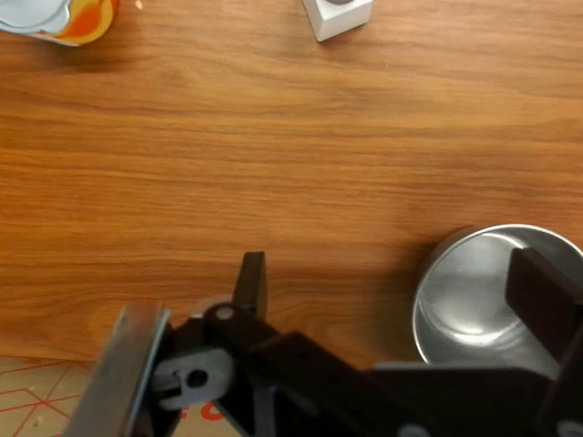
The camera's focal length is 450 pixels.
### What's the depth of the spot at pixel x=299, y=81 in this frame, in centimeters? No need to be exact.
31

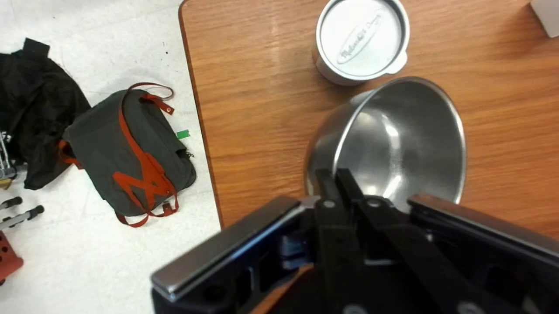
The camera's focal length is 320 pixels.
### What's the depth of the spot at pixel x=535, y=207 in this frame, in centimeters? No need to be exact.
30

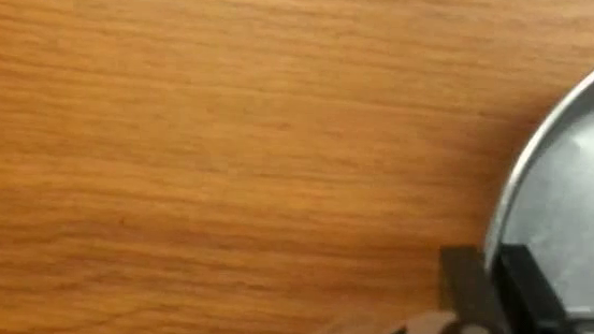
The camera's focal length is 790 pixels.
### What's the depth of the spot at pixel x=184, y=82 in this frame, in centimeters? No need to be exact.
23

